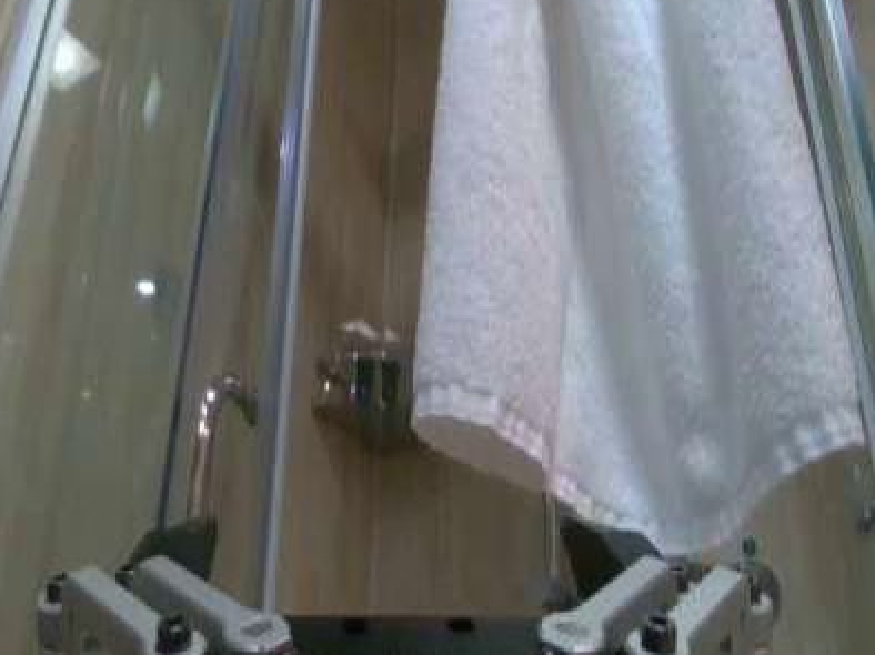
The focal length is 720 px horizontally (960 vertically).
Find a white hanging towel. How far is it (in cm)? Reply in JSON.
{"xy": [611, 154], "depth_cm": 45.7}
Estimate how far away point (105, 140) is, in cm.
98.0
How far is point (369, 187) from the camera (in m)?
1.592
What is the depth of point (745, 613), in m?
0.146
